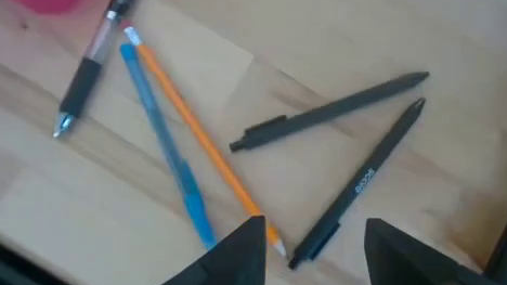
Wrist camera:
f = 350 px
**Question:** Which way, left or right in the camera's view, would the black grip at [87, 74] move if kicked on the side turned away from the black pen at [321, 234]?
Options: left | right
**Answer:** right

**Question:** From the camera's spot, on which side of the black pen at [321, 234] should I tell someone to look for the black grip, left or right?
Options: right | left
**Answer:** left

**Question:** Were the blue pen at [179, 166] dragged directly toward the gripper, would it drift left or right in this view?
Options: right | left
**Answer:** right

